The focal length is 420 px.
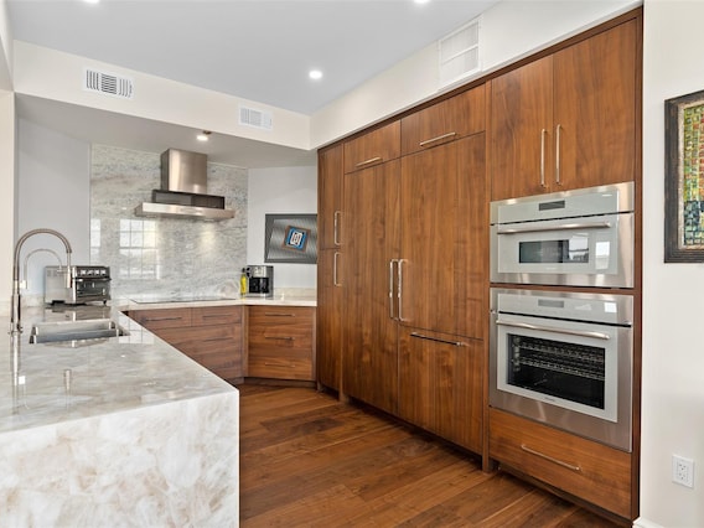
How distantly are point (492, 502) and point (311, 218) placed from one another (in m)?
3.37

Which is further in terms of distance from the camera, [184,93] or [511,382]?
[184,93]

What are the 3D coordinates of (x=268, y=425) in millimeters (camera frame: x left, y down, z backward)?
(625, 1207, -3116)

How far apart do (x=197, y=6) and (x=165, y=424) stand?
7.73 ft

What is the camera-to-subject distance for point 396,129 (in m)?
3.15

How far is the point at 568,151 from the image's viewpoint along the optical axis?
2106 mm

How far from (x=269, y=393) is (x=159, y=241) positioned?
1.94 meters

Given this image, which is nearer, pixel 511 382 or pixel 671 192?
pixel 671 192

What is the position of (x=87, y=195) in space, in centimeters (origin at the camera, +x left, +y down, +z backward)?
(247, -64, -387)

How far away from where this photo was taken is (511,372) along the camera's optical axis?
7.76 ft

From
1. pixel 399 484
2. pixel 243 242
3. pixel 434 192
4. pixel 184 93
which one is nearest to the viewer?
pixel 399 484

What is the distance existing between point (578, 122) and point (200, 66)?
2576 millimetres

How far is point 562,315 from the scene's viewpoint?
2111 mm

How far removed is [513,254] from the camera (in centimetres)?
234

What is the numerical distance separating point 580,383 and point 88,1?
3320 millimetres

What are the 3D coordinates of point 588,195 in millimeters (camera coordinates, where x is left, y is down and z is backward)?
(-1123, -328, -2015)

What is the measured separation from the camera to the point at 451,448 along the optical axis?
9.11ft

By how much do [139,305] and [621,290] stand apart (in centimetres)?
355

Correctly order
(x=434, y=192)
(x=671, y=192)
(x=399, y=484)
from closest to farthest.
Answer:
1. (x=671, y=192)
2. (x=399, y=484)
3. (x=434, y=192)

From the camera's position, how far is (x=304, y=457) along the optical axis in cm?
261

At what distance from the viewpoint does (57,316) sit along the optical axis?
2637mm

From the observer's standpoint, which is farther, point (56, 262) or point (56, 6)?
point (56, 262)

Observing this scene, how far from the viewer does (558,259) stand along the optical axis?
215 centimetres
